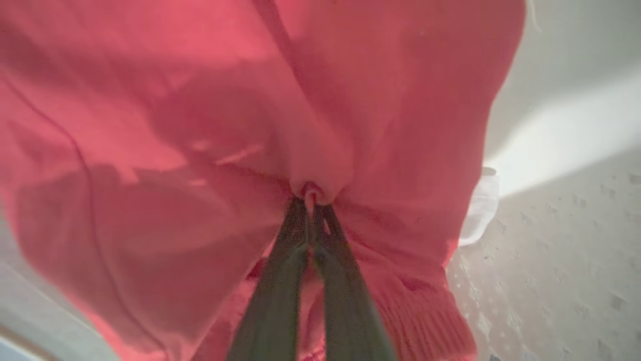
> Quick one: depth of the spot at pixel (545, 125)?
~11.4 cm
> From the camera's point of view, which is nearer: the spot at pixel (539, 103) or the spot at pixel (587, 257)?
the spot at pixel (539, 103)
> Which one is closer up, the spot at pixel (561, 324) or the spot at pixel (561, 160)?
the spot at pixel (561, 160)
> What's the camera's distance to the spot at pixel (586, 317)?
~17.2 cm
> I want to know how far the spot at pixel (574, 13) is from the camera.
~9.0 cm
